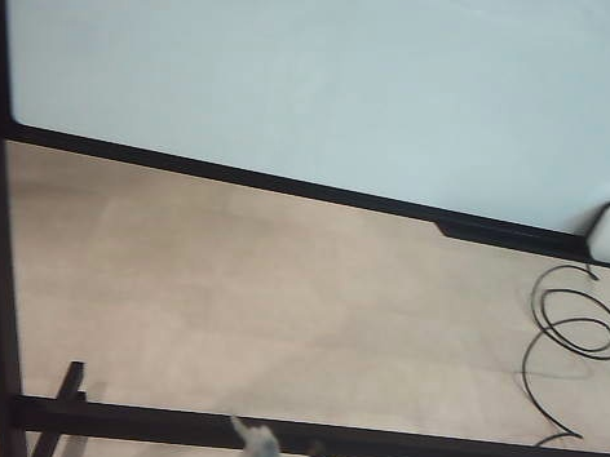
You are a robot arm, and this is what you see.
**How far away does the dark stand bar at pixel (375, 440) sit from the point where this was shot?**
Roughly 30.4 in.

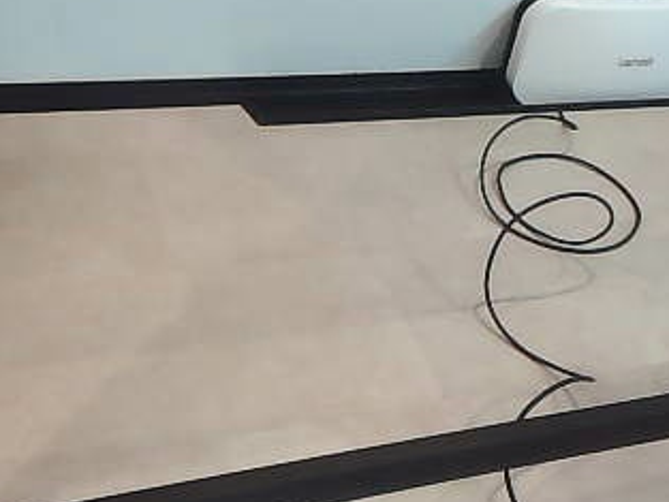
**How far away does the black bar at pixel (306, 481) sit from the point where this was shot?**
Roughly 30.7 in.

